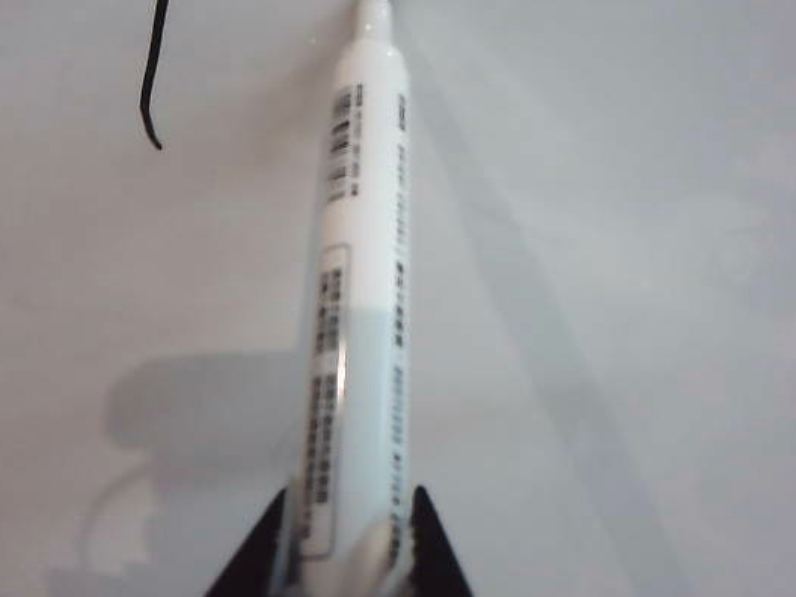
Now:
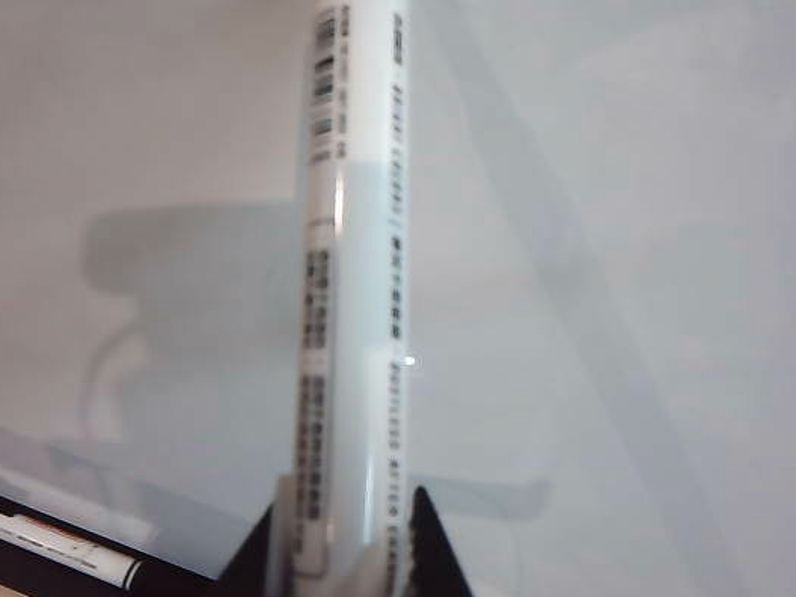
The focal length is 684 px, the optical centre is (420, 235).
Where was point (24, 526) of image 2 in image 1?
out of view
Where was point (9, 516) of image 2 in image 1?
out of view
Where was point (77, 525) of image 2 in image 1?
out of view
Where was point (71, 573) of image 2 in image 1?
out of view
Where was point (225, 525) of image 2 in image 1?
out of view
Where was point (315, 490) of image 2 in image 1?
on the gripper
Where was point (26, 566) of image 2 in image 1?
out of view
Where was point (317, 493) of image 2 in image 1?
on the gripper
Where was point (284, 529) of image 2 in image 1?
on the gripper
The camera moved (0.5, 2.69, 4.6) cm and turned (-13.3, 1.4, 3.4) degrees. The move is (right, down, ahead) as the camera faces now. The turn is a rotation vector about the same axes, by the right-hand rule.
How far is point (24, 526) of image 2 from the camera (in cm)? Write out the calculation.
Match in image 1: out of view, so can't triangulate
Depth by eye ≈ 36.4 cm
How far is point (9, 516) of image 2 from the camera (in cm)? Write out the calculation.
Match in image 1: out of view, so can't triangulate
Depth by eye ≈ 36.8 cm
